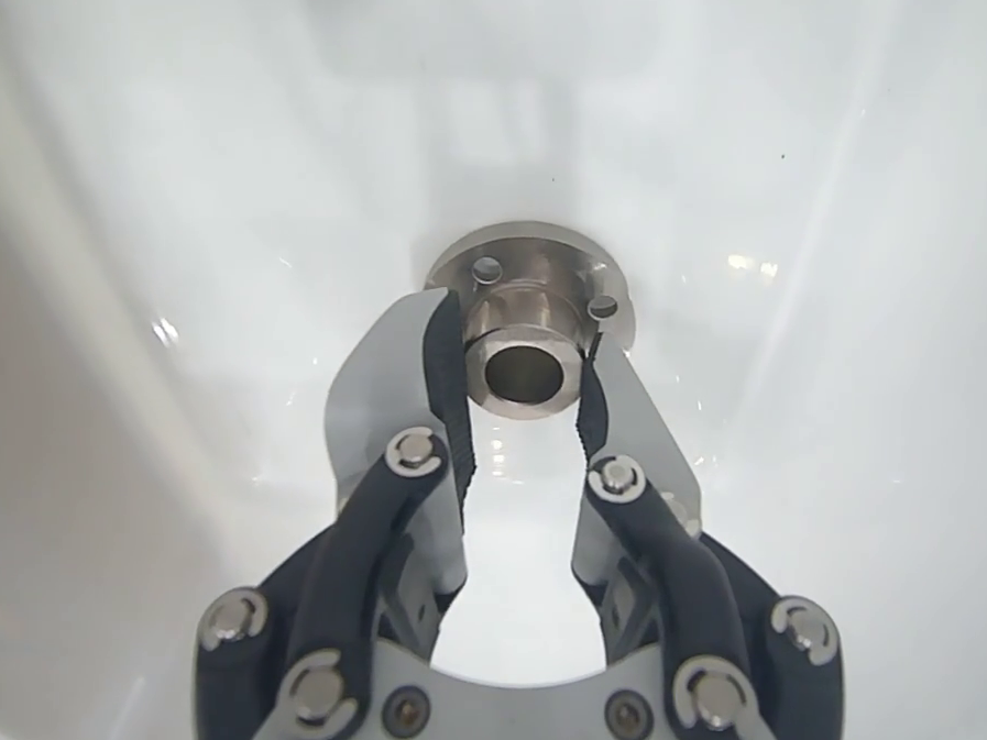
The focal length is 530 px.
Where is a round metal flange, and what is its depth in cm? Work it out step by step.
Location: (537, 289)
Edges: (464, 342), (625, 279)
Span in the image = sqrt((625 - 464)**2 + (342 - 279)**2) = 173 px
Physical span ~ 4.2 cm
Depth = focal length * physical span / span in the image = 530 * 4.2 / 173 = 12.9 cm
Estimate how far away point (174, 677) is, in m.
0.144
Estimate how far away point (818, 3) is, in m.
0.095
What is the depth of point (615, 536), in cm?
8.2
